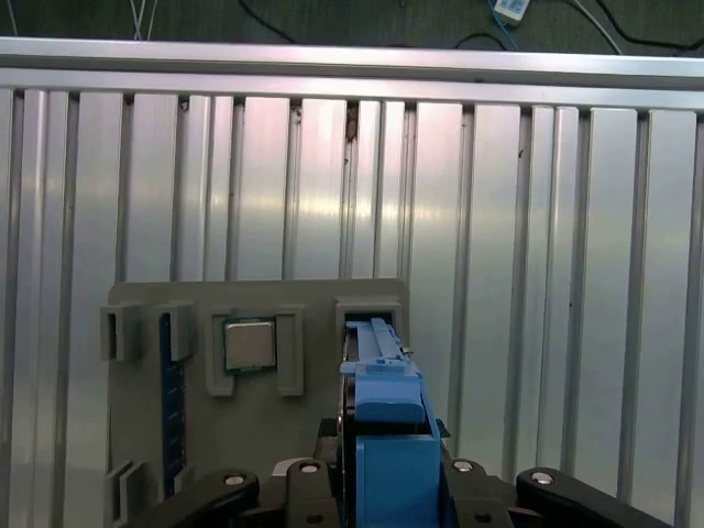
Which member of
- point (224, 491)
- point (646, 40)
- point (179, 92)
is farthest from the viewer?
point (646, 40)

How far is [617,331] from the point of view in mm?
299

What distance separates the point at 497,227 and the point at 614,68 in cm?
13.4

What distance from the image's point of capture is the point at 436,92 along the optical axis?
30.1 cm

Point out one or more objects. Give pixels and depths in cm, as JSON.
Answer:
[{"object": "processor chip", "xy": [250, 342], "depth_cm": 28.7}, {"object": "blue strip", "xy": [171, 396], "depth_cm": 28.0}]

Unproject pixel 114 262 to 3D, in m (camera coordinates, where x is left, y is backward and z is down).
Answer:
(0.167, -0.308, -0.005)

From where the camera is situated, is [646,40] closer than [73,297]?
No

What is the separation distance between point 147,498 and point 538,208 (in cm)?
33.5

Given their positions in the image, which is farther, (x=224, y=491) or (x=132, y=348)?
(x=132, y=348)

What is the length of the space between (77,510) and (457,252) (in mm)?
327

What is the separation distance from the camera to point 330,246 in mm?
304

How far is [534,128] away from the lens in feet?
0.985

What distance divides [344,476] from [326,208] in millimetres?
210

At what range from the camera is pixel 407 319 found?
0.300 metres

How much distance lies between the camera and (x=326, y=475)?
0.348ft

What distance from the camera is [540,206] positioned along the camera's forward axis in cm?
30.1

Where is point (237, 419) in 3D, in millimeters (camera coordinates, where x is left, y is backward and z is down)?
(77, -297, 103)

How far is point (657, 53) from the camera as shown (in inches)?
44.60
